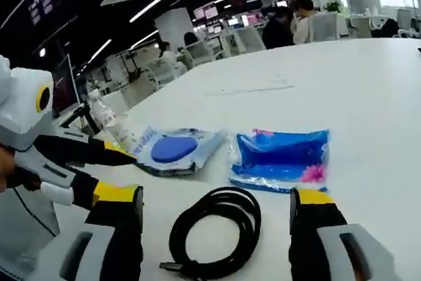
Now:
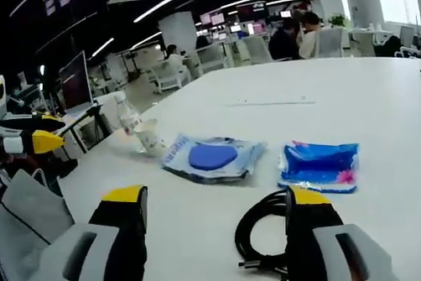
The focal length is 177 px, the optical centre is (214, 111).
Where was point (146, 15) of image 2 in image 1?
[141, 14]
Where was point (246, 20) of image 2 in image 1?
[240, 12]
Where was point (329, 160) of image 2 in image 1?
[292, 151]
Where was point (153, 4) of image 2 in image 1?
[147, 3]
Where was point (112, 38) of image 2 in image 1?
[110, 39]
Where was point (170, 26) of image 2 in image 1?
[166, 23]
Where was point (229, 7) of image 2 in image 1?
[224, 1]
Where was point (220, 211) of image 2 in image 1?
[166, 206]
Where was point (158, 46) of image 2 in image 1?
[156, 44]
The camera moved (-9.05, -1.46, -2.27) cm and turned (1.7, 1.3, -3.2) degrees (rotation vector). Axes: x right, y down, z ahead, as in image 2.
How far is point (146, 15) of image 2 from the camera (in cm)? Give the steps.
Match in image 1: (141, 14)
Lens distortion: too large to triangulate
Depth by eye: about 448.4 cm
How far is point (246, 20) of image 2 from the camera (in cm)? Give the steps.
Match in image 1: (240, 12)
Lens distortion: too large to triangulate
Depth by eye: about 308.6 cm
